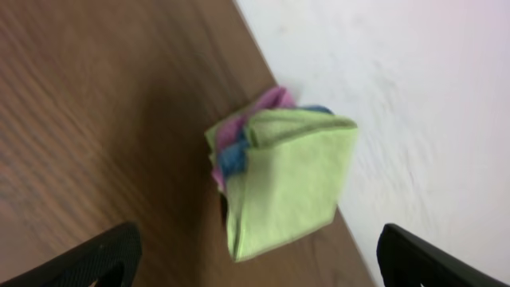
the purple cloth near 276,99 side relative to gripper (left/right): right
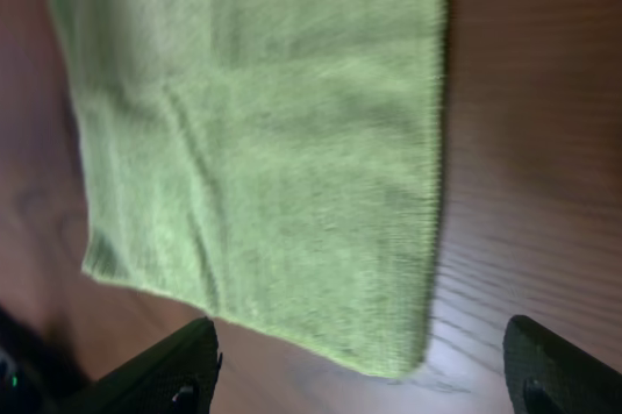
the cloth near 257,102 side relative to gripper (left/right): left
